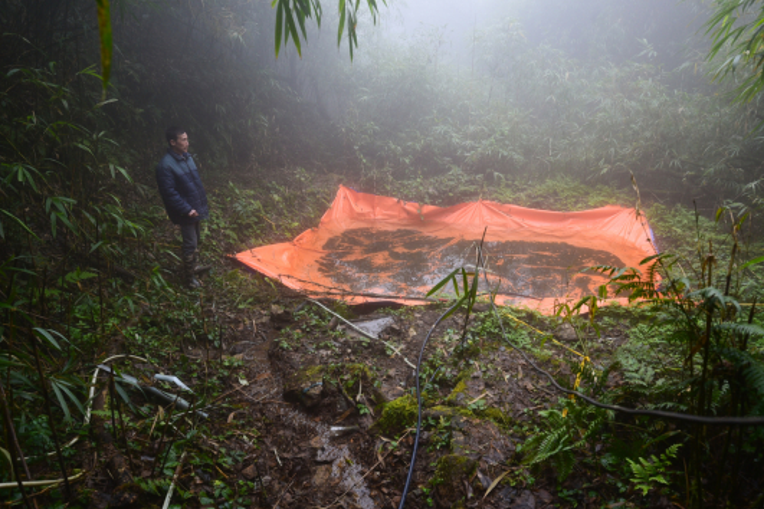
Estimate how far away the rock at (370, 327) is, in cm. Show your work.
Edge pixels: (352, 327), (393, 320)
True size ≈ 26.4 cm
Size in pixels = sqrt((393 - 352)^2 + (327 - 320)^2) = 42 px
Focal length ≈ 390 px
Distance = focal length * true size / size in pixels = 390 * 26.4 / 42 = 245.1 cm
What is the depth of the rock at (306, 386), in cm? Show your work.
Edge pixels: (308, 366), (308, 408)
True size ≈ 19.7 cm
Size in pixels = 408 - 366 = 42 px
Distance = focal length * true size / size in pixels = 390 * 19.7 / 42 = 182.9 cm
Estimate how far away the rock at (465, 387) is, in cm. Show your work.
Edge pixels: (449, 393), (487, 393)
True size ≈ 17.3 cm
Size in pixels = 487 - 449 = 38 px
Distance = focal length * true size / size in pixels = 390 * 17.3 / 38 = 177.6 cm
